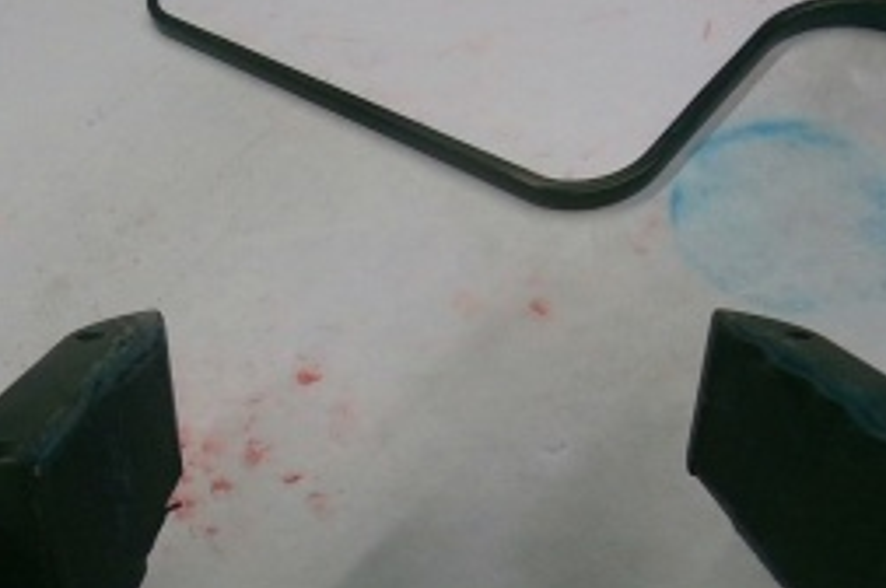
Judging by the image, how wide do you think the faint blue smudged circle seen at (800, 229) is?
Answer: approx. 45 mm
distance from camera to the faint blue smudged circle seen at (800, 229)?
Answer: approx. 143 mm
